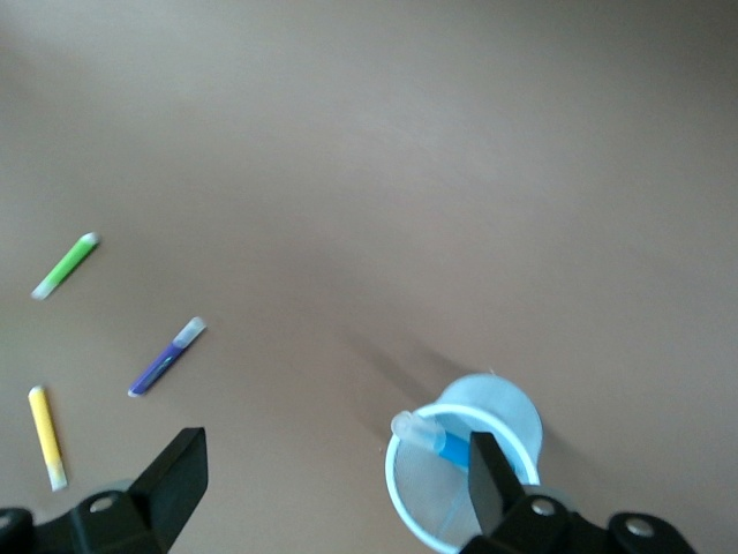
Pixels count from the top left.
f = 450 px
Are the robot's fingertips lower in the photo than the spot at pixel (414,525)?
no
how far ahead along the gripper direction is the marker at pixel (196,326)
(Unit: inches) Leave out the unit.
11.5
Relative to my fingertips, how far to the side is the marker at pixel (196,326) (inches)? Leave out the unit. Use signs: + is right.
-6.5
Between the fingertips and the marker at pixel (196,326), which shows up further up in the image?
the marker at pixel (196,326)
